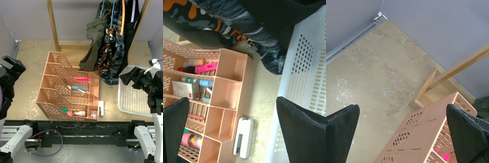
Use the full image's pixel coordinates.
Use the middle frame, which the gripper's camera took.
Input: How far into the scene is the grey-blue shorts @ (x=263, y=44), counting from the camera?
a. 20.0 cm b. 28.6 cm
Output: b. 28.6 cm
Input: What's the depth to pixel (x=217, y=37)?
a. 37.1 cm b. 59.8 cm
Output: a. 37.1 cm
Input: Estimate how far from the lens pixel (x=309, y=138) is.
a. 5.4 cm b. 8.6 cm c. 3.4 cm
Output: b. 8.6 cm
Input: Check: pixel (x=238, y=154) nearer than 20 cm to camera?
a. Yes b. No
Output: b. No
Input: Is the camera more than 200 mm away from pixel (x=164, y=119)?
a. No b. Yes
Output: a. No
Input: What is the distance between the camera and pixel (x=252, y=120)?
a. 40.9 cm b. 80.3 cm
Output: a. 40.9 cm
